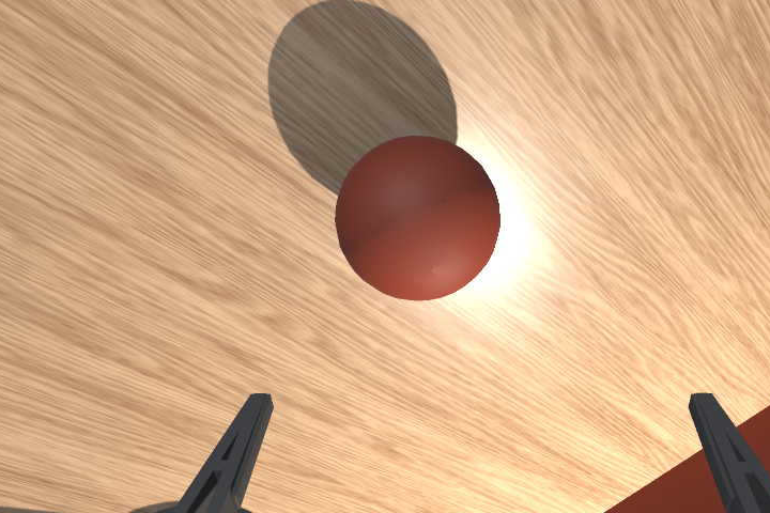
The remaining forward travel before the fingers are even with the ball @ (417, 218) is 0.10 meters.
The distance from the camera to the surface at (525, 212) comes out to 0.33 meters.
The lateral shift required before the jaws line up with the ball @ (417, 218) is 0.02 meters left.
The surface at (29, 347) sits 0.31 meters from the camera.
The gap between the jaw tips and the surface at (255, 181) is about 0.17 meters.
